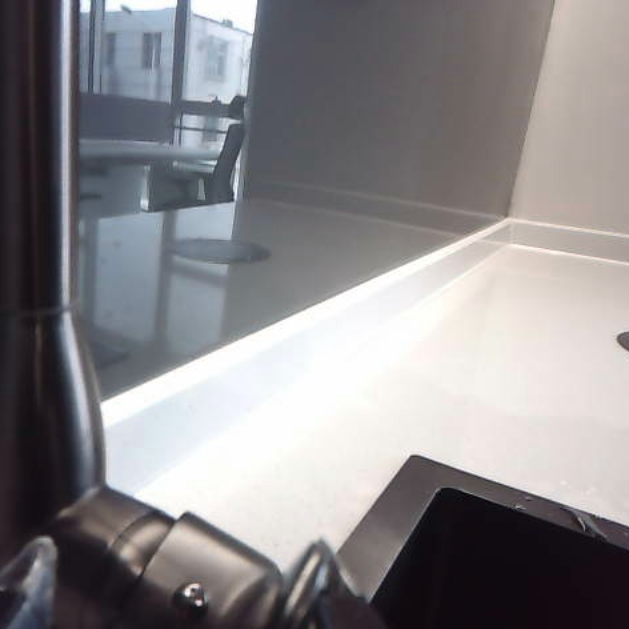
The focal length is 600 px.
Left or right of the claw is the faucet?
left

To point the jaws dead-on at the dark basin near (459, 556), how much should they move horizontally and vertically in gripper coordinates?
right by 134 millimeters, then down by 211 millimeters

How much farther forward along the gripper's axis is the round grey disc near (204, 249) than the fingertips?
291 millimeters

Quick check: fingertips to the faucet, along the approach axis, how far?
32 millimeters

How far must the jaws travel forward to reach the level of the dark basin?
180 millimeters

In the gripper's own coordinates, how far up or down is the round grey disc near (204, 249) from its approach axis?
down by 66 millimeters

